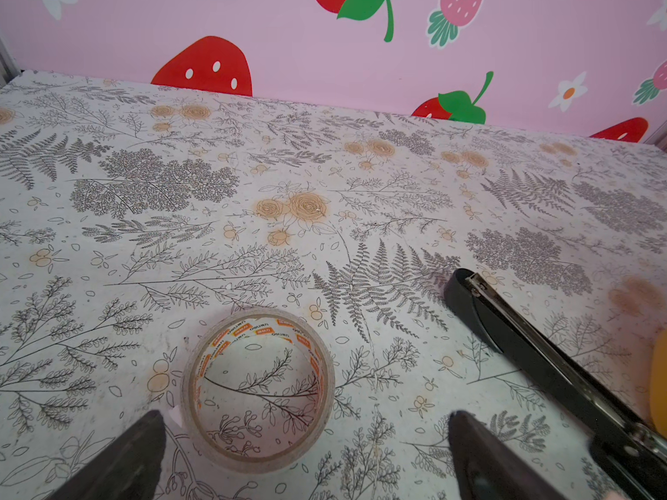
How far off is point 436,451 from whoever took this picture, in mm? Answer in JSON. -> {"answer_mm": 189}
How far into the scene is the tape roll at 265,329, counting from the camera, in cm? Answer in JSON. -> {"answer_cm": 20.8}
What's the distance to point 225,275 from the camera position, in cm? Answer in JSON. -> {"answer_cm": 23.7}
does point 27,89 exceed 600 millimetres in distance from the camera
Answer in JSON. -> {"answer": false}
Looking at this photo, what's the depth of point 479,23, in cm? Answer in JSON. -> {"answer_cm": 47.9}
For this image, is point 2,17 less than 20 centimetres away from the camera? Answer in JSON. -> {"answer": false}
